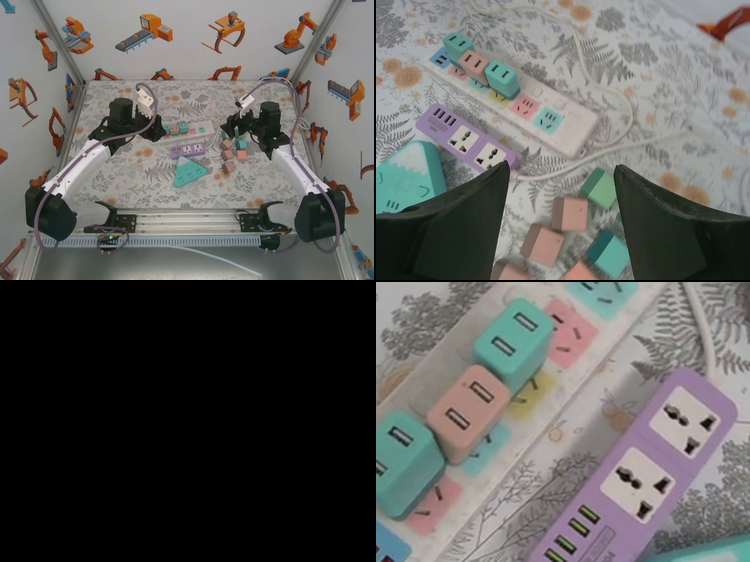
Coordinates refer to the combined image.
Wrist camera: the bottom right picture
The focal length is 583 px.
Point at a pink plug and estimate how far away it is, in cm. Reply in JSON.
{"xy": [467, 411], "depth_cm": 27.7}
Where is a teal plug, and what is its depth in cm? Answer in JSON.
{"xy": [393, 461], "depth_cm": 26.5}
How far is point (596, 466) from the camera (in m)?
0.36
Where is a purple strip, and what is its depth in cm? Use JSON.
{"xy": [635, 493], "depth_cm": 33.2}
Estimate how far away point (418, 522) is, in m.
0.31
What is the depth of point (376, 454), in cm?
26.6
